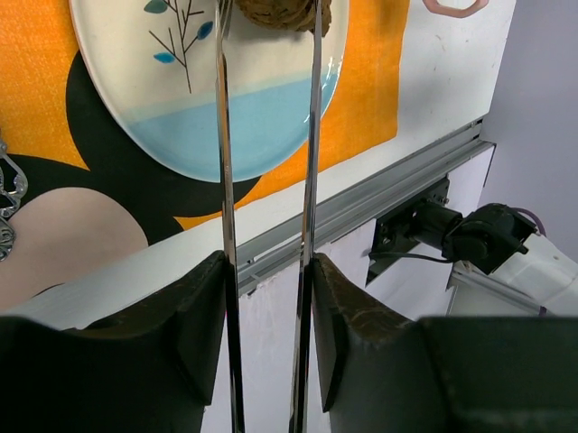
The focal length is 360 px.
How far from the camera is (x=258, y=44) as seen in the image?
247 mm

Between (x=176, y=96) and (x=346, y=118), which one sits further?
(x=346, y=118)

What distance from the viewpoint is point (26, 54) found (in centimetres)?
16.8

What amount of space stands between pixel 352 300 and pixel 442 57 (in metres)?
0.456

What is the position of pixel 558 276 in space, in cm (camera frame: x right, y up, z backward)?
(32.4, -6.6, -41.1)

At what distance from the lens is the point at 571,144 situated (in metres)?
0.609

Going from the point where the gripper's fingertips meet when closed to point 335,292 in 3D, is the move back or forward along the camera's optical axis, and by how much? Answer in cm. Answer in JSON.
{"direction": "back", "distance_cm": 5.3}

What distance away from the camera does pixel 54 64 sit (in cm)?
17.7

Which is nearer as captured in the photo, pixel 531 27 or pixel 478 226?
pixel 478 226

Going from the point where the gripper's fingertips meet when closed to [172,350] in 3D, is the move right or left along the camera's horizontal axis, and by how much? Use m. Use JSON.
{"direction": "left", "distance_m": 0.017}

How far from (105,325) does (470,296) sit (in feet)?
3.109

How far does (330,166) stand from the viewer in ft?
1.174

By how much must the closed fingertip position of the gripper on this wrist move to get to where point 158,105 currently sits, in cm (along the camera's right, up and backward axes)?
(-7.0, 8.6, -6.5)

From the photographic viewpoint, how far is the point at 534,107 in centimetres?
61.8

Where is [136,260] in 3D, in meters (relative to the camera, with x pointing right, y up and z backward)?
(-0.105, -0.029, -0.254)

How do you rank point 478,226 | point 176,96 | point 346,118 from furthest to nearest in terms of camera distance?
1. point 478,226
2. point 346,118
3. point 176,96

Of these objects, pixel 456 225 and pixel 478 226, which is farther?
pixel 456 225

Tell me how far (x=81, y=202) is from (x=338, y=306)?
0.606ft

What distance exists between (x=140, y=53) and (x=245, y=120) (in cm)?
8.6

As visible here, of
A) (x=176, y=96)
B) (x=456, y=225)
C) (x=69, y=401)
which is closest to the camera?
(x=69, y=401)

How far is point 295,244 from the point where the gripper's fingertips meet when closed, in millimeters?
232

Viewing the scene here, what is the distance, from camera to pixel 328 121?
329mm

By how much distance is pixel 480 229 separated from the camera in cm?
44.5

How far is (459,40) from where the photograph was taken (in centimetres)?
45.4

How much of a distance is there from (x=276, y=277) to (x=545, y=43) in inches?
23.26

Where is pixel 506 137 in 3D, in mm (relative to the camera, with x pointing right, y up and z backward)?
(425, 156, -665)

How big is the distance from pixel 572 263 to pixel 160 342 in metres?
0.519
